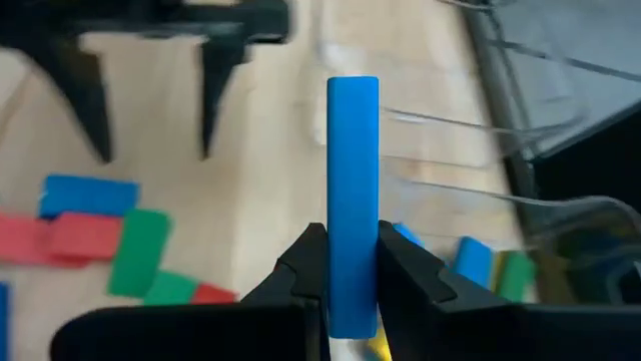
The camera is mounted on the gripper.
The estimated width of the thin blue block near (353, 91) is 0.5in.
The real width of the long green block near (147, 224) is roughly 1.2in.
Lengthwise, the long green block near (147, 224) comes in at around 2.5in.
